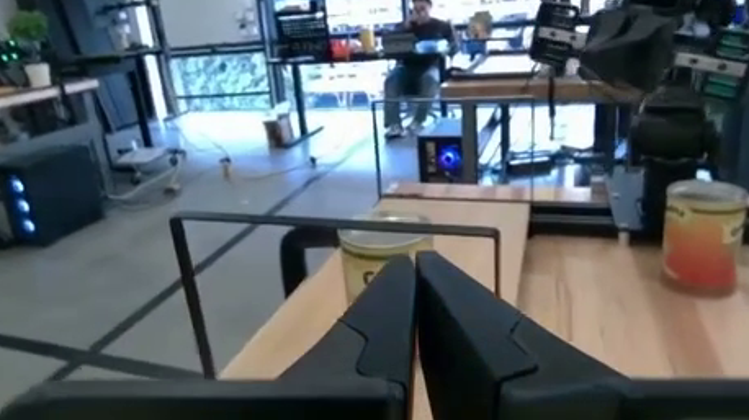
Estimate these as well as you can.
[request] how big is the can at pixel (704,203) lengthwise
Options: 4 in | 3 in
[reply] 4 in
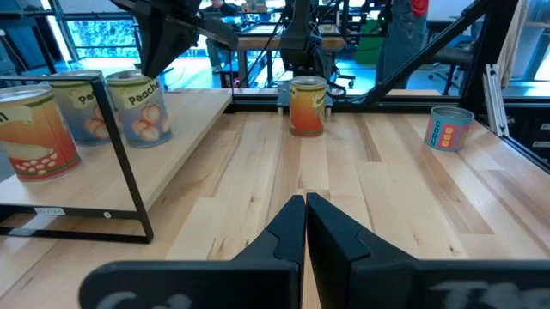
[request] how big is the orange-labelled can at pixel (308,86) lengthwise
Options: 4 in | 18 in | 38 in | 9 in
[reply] 4 in
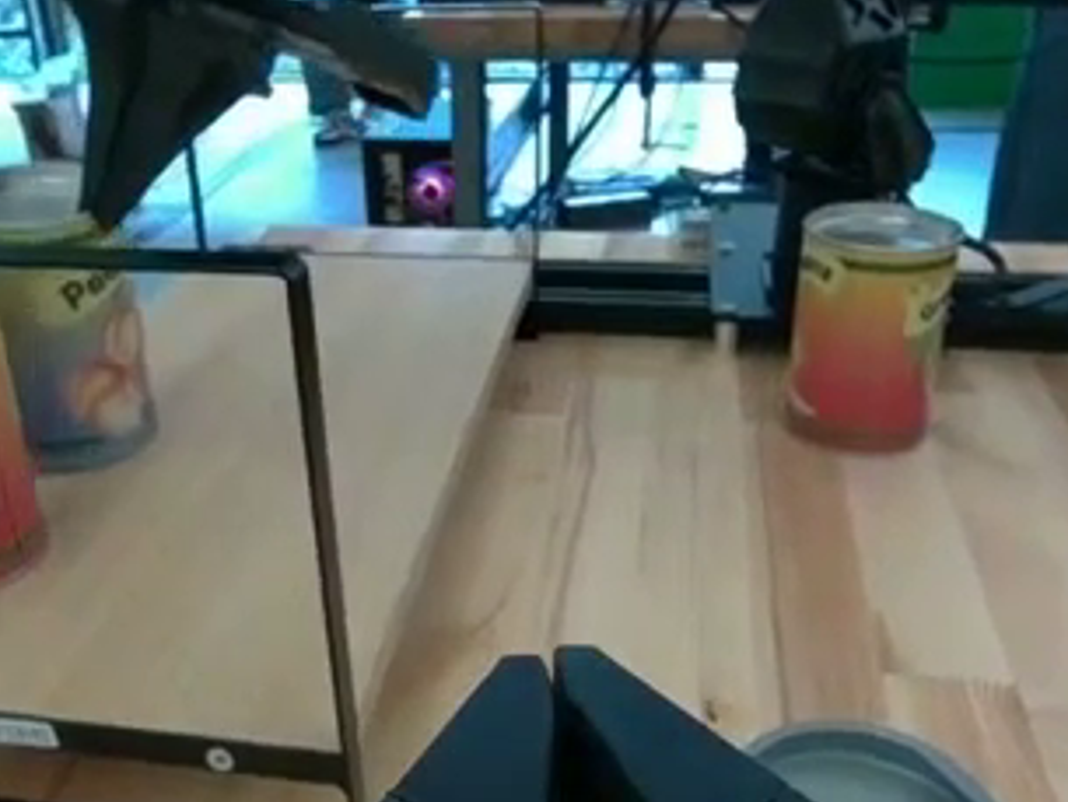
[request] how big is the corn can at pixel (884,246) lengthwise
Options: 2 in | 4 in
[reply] 4 in
